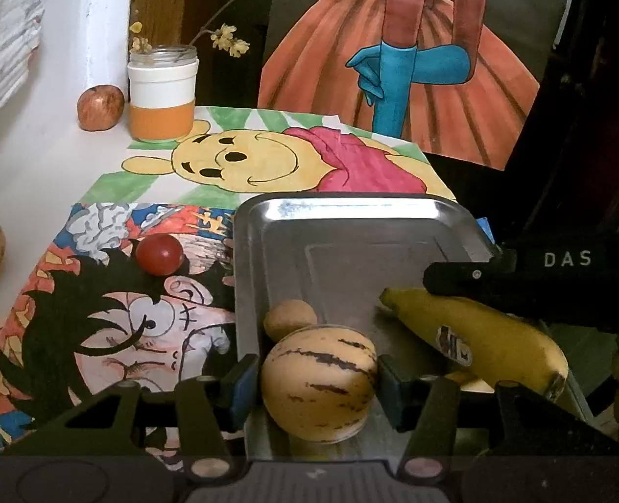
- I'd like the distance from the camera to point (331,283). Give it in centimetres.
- 24.3 centimetres
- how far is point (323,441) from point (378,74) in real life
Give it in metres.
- 0.686 metres
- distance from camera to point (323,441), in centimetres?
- 12.8 centimetres
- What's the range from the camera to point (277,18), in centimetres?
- 57.5 centimetres
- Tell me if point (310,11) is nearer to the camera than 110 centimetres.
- yep
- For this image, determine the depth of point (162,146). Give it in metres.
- 0.384 metres
